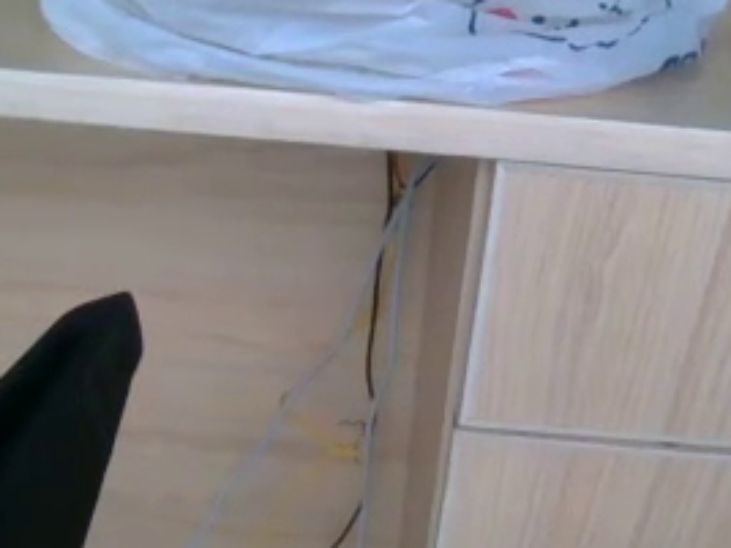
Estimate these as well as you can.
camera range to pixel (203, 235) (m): 0.859
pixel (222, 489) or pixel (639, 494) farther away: pixel (222, 489)
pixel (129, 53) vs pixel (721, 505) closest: pixel (129, 53)
